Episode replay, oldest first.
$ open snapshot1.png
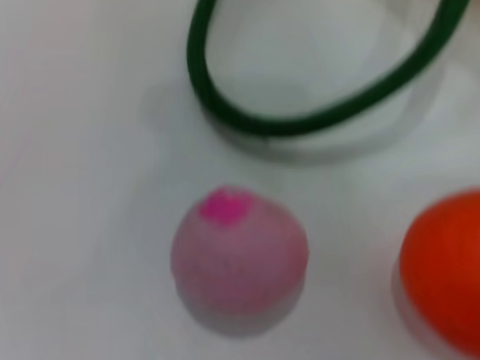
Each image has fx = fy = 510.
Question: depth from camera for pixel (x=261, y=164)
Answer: 26.9 centimetres

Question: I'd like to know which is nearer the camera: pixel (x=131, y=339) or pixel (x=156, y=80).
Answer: pixel (x=131, y=339)

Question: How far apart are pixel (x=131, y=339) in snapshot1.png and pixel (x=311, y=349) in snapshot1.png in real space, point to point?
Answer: 8.3 centimetres

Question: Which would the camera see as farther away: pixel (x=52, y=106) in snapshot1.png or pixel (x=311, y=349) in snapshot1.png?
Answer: pixel (x=52, y=106) in snapshot1.png

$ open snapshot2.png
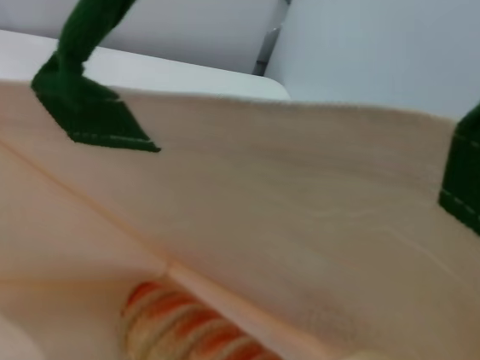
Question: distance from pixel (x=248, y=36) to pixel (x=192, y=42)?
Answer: 7.4 centimetres

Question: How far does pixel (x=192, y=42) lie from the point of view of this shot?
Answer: 64.5 centimetres

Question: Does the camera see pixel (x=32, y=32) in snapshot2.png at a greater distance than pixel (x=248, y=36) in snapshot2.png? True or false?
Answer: false

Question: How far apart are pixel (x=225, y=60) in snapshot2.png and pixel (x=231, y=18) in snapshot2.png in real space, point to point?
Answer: 5.8 centimetres

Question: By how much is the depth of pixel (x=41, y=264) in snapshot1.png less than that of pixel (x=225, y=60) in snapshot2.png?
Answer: 42.0 centimetres

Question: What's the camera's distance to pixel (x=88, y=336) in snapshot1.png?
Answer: 24.4 centimetres

